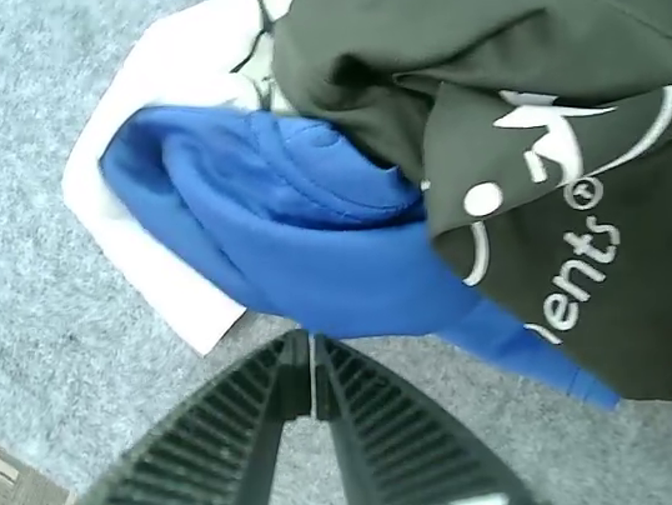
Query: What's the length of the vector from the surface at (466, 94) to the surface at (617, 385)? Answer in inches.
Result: 4.7 in
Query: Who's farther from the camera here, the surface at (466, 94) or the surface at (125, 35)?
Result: the surface at (125, 35)
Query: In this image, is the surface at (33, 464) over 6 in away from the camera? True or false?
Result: true
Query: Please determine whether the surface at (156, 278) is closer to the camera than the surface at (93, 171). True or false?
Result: false
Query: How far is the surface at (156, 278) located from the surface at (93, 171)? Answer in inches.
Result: 2.2 in
